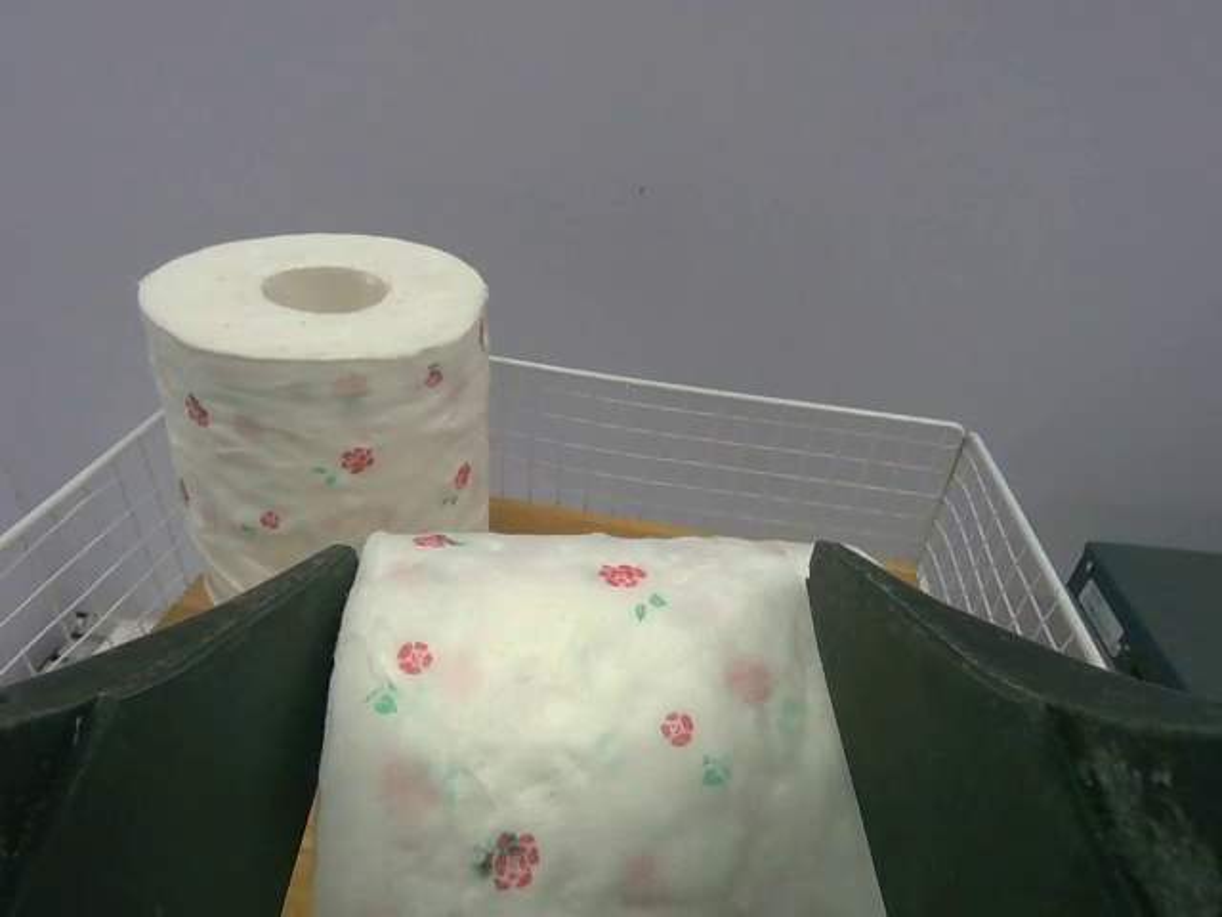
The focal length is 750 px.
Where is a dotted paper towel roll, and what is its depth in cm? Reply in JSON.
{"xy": [319, 362], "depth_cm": 20.2}
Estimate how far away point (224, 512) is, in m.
0.233
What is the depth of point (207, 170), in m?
0.521
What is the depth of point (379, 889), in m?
0.111
